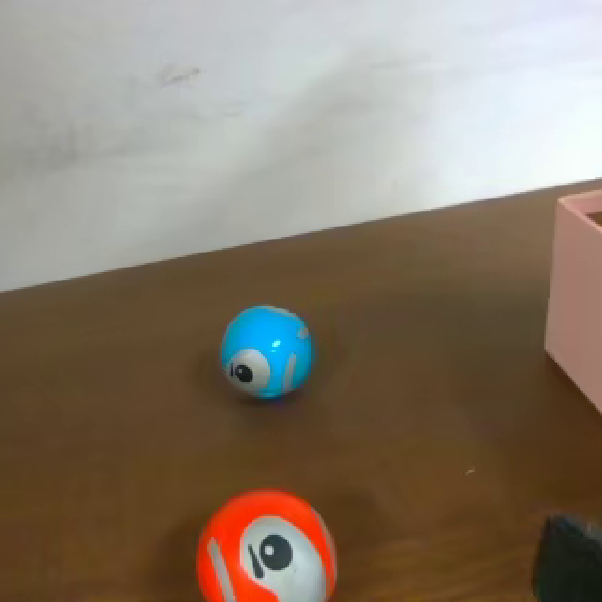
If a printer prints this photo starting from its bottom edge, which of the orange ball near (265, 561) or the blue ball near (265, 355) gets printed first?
the orange ball

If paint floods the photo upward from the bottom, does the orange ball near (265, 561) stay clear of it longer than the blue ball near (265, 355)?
no

